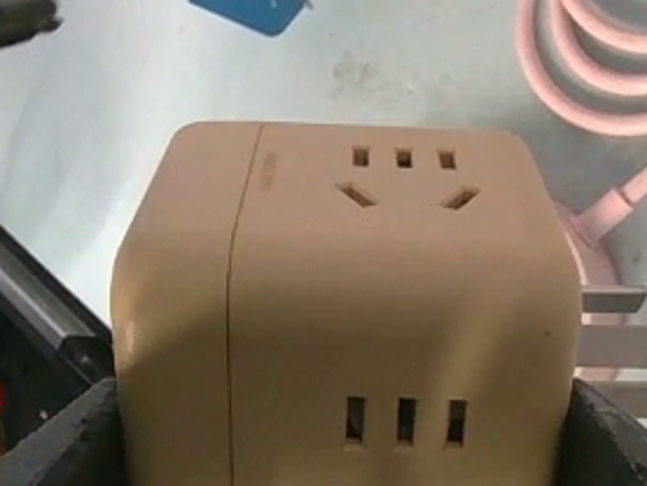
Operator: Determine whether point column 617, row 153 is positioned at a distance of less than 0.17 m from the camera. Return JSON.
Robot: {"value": false}
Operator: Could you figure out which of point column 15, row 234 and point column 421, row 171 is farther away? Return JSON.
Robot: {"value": "point column 15, row 234"}
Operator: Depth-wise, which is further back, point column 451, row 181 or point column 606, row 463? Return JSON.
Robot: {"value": "point column 451, row 181"}
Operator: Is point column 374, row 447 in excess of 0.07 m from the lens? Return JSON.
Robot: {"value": true}
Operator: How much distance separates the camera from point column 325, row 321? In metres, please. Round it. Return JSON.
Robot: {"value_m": 0.12}
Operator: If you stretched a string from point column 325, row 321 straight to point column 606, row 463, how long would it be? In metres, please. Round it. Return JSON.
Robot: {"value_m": 0.04}
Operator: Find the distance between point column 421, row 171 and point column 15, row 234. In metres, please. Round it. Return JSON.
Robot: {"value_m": 0.45}
